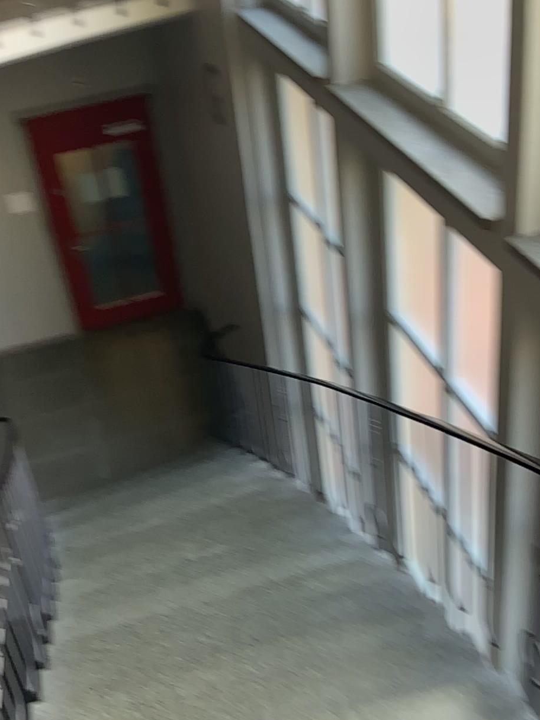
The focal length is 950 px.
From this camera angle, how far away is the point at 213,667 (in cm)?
360

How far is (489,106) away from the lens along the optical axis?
12.0ft

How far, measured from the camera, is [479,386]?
13.0 ft

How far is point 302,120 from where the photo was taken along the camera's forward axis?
4.93 meters

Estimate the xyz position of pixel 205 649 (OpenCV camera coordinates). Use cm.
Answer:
(-26, 117, 380)

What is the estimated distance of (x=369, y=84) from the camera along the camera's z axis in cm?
406

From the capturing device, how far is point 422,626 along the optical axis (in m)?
3.66

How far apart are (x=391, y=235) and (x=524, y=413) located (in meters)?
1.61

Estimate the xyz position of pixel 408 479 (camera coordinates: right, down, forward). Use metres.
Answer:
(0.61, 0.53, 4.19)

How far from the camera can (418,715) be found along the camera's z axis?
9.53ft

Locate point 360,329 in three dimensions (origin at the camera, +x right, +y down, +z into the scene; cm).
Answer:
(48, -16, 501)

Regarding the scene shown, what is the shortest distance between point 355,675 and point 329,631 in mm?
477

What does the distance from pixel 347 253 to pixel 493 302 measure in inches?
53.4

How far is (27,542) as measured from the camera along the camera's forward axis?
3.98m

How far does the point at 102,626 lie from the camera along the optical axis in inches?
169

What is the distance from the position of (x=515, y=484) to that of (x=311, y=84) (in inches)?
86.0
